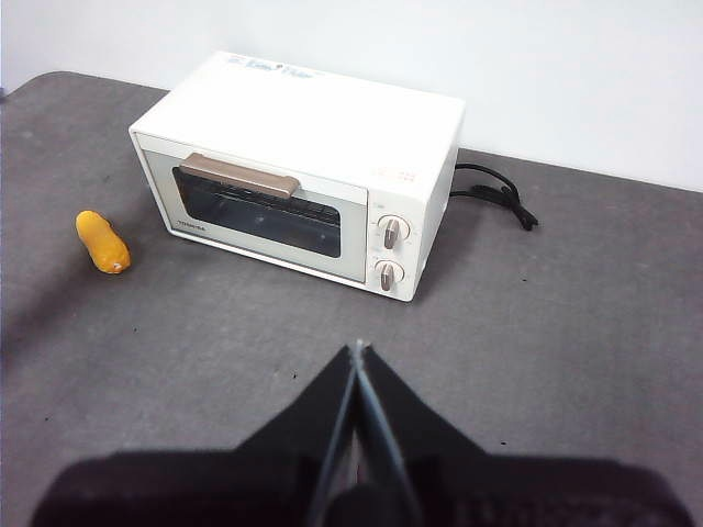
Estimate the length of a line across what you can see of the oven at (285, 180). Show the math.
Actual span ~ 26.8 cm
Endpoints: (267, 261), (310, 69)
Span in pixels = sqrt((310 - 267)**2 + (261 - 69)**2) = 197 px
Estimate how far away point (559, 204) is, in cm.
82.8
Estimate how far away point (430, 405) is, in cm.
58.1
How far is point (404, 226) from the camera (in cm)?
54.8
